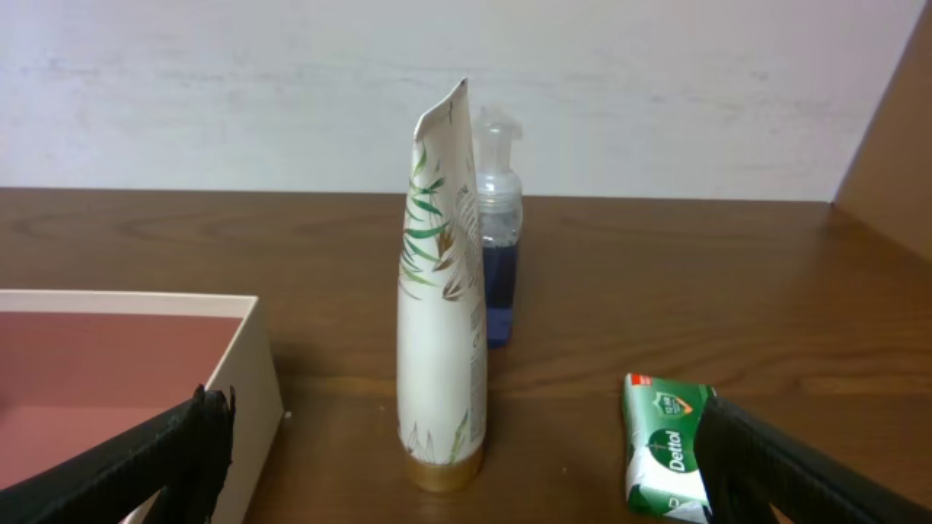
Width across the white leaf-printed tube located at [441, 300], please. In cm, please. roughly 3.7 cm
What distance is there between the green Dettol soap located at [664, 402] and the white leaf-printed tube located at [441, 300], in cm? roughly 17.5 cm
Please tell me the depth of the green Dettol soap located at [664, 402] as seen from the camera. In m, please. roughly 0.290 m
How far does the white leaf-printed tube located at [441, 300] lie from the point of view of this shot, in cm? roughly 20.1 cm
